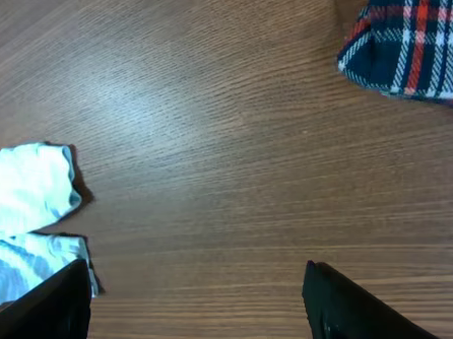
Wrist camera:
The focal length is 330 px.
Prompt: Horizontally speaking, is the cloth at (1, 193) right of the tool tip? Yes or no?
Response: No

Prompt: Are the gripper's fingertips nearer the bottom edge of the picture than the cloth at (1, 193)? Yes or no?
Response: Yes

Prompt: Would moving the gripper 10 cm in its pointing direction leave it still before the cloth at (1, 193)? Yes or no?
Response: Yes

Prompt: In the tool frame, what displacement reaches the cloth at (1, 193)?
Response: Left by 23.5 cm / down by 12.4 cm / forward by 24.9 cm

